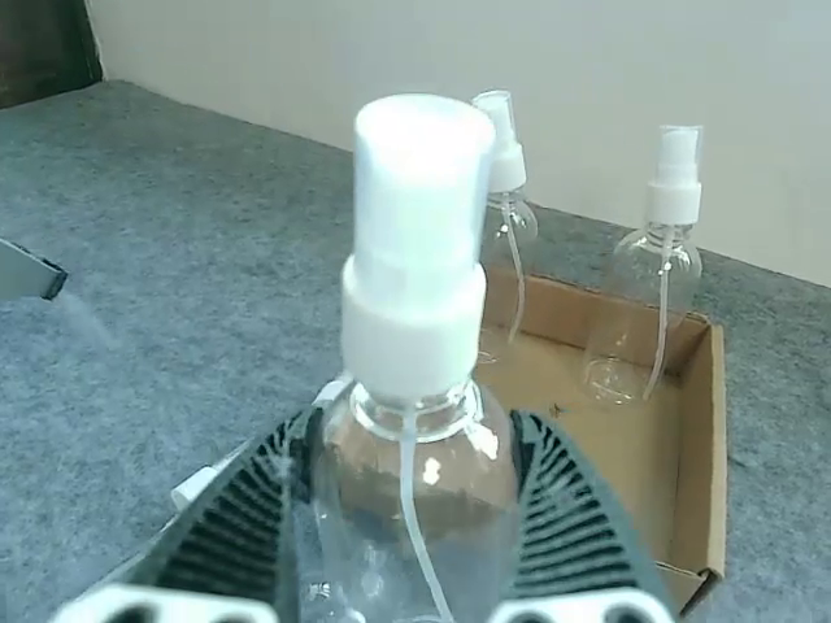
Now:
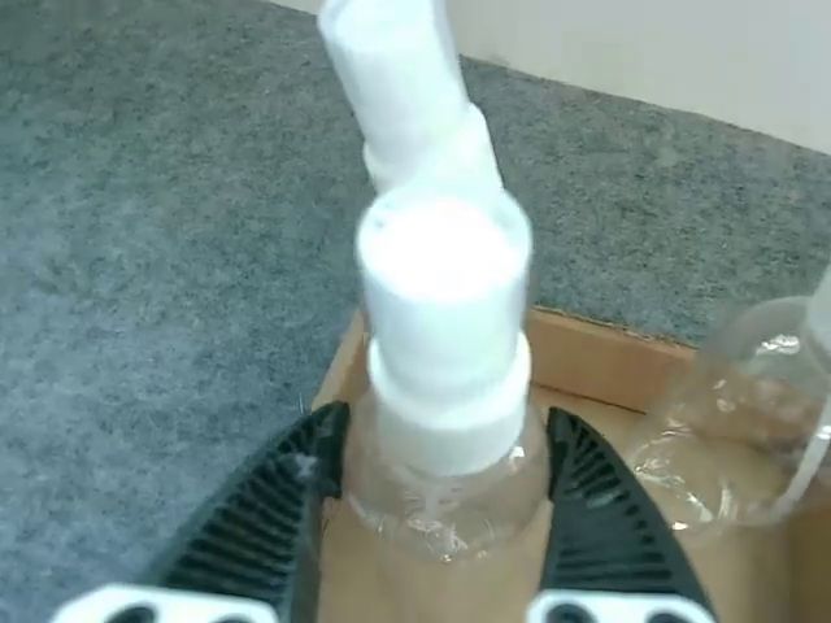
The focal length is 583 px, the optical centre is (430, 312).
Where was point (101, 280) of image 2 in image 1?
[282, 270]
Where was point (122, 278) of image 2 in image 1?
[294, 270]
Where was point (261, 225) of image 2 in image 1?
hidden
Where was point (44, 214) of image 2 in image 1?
[248, 239]
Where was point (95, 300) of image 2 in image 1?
[279, 278]
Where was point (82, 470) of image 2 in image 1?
[272, 347]
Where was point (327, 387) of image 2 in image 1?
hidden
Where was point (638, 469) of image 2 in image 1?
[593, 374]
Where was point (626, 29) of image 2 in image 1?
[595, 178]
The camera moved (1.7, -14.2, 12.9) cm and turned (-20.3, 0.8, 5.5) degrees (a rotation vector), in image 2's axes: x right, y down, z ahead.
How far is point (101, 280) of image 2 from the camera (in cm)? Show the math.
Same point in image 1: (282, 270)
Lens distortion: small
Corrected for the turn = (282, 270) rotated by (20.3, -0.8, -5.5) degrees = (245, 64)
Disparity in y = 64 - 280 = -216 px
Pixels from centre = 64 - 312 = -248 px
Depth = (focal length * move down - pixels from centre * move ahead) / disparity = (583 * (-14.2) - (-248) * 12.9) / (-216) = (-8278.6 - (-3199.2)) / (-216) = -5079.4 / (-216) = 23.5 cm
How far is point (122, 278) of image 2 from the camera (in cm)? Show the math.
Same point in image 1: (294, 270)
Lens distortion: small
Corrected for the turn = (294, 270) rotated by (20.3, -0.8, -5.5) degrees = (258, 63)
Disparity in y = 63 - 278 = -215 px
Pixels from centre = 63 - 312 = -249 px
Depth = (focal length * move down - pixels from centre * move ahead) / disparity = (583 * (-14.2) - (-249) * 12.9) / (-215) = (-8278.6 - (-3212.1)) / (-215) = -5066.5 / (-215) = 23.6 cm
